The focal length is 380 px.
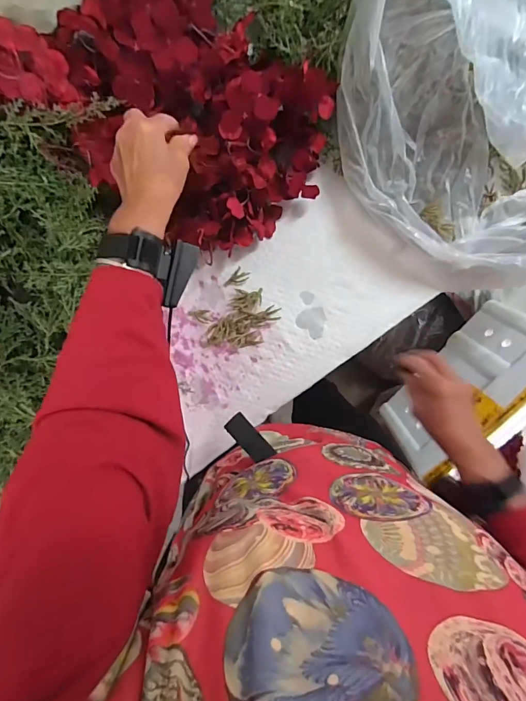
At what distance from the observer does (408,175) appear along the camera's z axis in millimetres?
496

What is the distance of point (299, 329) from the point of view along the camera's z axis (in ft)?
1.88

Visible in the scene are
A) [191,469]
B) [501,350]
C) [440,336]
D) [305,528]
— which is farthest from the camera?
[440,336]

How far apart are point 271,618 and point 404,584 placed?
82mm

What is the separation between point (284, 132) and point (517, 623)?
21.88 inches

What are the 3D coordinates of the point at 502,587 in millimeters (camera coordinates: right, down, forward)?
(146, 143, 233)

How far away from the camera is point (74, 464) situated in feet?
0.88

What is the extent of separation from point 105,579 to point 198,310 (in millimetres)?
383

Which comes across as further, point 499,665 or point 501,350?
point 501,350

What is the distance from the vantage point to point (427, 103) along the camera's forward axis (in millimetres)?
465

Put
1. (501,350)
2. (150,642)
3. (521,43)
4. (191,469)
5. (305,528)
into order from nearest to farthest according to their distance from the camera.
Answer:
(150,642) → (305,528) → (521,43) → (191,469) → (501,350)

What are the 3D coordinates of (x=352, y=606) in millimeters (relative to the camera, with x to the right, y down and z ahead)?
(51, 142, 215)

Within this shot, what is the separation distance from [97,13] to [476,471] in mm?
647

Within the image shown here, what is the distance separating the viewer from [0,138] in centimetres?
42.6

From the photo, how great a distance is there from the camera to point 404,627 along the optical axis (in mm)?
202

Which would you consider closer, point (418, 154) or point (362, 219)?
point (418, 154)

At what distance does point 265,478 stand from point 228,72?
0.45 m

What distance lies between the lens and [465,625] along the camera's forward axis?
0.678ft

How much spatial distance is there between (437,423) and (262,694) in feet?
1.13

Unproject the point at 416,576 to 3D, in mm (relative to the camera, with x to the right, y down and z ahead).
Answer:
(95, 138, 235)

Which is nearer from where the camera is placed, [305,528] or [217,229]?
[305,528]

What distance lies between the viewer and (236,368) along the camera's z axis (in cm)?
57.7

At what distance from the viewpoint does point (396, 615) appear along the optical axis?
208 millimetres
